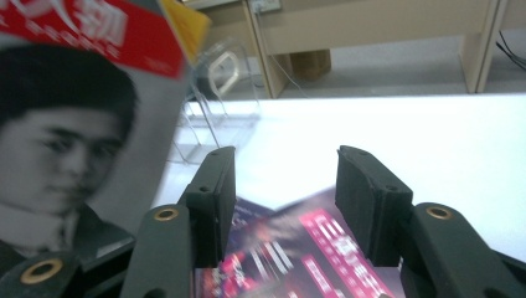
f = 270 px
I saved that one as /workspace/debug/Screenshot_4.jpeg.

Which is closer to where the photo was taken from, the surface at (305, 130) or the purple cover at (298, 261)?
The purple cover at (298, 261).
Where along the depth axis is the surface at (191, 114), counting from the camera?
555 mm.
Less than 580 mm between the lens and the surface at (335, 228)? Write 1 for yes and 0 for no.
1
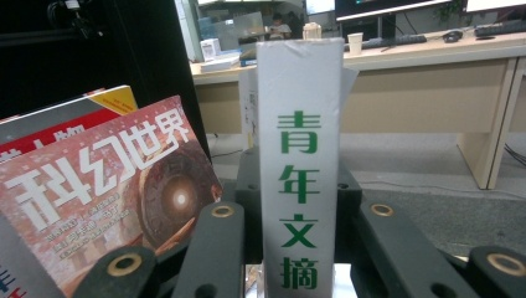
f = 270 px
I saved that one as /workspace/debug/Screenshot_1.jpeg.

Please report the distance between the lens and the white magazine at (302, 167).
68 mm.
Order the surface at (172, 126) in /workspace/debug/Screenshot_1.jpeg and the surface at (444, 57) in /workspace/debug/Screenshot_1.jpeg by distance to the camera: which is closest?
The surface at (172, 126) in /workspace/debug/Screenshot_1.jpeg.
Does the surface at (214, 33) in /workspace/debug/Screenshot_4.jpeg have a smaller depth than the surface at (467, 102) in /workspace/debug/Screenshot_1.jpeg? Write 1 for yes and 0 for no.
0
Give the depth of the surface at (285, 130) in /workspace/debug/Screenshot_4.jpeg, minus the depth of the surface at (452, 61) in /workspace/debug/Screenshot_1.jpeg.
-735 mm.
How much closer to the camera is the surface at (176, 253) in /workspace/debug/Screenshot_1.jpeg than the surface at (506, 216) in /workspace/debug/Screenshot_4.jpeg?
173 mm.
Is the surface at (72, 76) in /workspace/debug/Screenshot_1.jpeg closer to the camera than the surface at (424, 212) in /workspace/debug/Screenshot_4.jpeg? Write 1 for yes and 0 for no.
0
